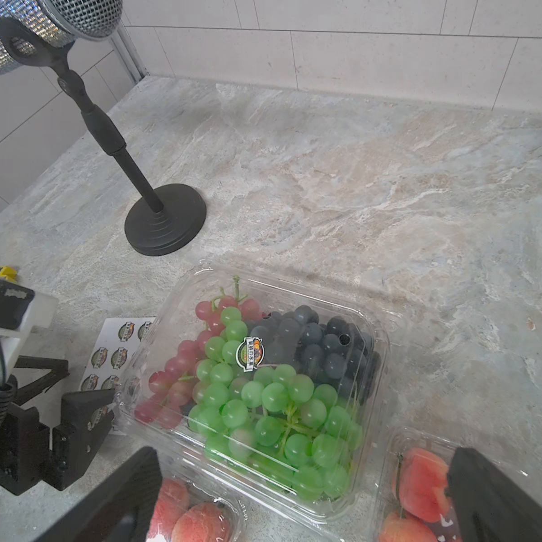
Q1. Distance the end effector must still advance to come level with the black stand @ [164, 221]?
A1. About 344 mm along the axis.

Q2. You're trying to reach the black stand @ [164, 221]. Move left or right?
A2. Left!

